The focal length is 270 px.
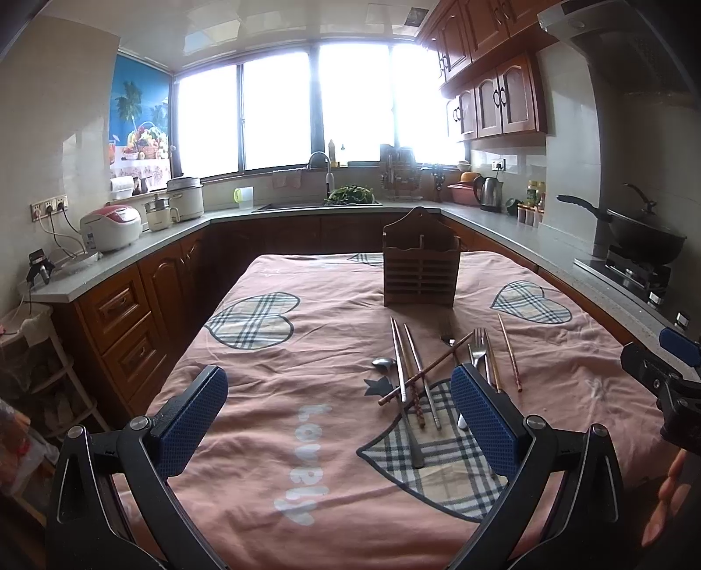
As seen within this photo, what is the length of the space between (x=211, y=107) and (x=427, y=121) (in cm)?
195.4

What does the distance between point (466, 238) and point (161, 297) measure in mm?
1482

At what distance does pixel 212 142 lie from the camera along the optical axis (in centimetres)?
202.4

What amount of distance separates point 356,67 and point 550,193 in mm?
1906

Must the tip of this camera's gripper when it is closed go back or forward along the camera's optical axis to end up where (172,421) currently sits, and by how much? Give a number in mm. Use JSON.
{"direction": "back", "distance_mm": 65}

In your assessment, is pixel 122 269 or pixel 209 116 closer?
pixel 122 269

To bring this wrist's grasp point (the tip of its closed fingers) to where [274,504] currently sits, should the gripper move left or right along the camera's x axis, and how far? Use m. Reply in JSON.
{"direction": "left", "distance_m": 0.055}

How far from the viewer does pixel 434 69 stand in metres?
1.467

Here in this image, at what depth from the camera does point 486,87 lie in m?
1.073

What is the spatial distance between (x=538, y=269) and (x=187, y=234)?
62.56 inches

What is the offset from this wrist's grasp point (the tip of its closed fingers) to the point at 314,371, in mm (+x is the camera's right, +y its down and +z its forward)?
(-31, 77, 220)

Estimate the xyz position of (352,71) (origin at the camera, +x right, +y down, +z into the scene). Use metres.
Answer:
(0.130, -1.867, 1.782)

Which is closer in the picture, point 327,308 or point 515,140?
point 327,308

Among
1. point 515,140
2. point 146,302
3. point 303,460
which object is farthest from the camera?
point 515,140

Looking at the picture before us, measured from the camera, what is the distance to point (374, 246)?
161.2cm

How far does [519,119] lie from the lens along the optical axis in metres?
0.892

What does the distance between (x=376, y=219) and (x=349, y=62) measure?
5.177 feet

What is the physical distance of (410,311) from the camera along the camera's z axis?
19.56 inches

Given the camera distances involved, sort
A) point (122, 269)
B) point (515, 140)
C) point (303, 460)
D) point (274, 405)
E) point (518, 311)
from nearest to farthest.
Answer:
1. point (303, 460)
2. point (274, 405)
3. point (518, 311)
4. point (122, 269)
5. point (515, 140)

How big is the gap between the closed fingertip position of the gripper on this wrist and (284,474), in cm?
17.1

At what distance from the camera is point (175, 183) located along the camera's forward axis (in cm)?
148.5

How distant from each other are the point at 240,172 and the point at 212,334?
6.883 ft

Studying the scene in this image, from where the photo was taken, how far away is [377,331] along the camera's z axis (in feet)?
1.445

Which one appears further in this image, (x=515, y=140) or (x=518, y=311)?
(x=515, y=140)

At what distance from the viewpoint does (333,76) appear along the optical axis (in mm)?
1811

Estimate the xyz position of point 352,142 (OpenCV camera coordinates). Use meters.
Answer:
(0.130, -1.218, 2.036)

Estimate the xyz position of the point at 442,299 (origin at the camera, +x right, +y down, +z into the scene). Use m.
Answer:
(0.207, 0.022, 0.505)
